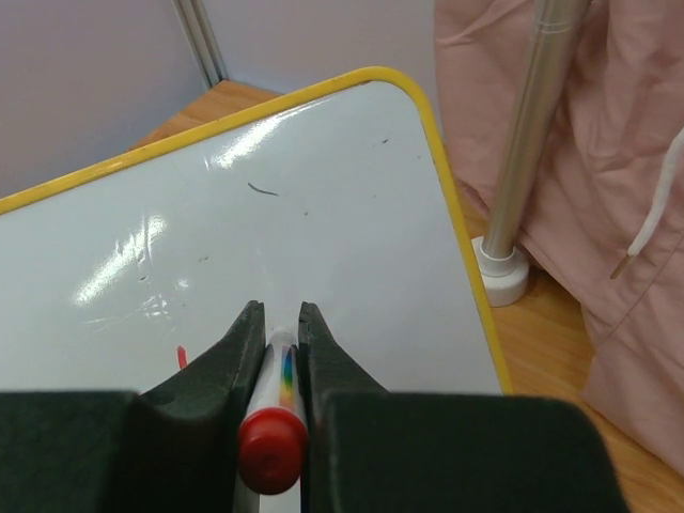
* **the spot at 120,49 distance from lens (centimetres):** 63
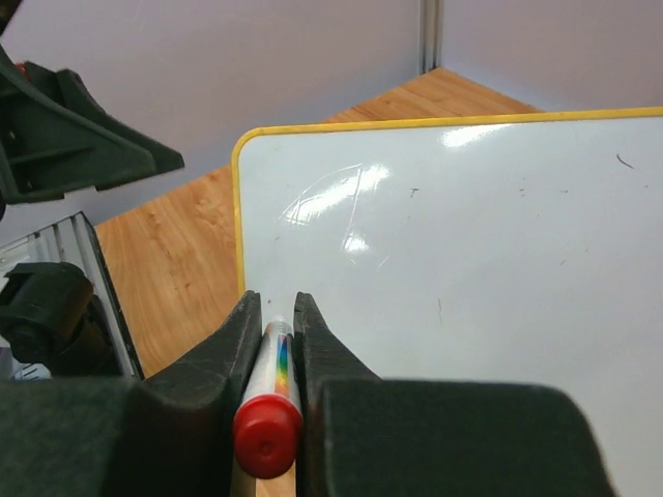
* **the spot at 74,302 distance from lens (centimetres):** 42
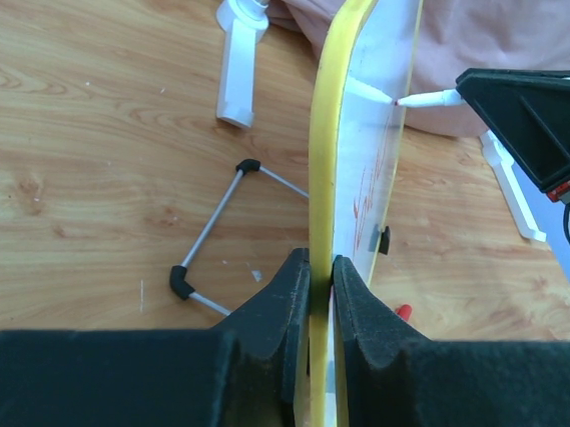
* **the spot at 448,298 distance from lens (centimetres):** 49
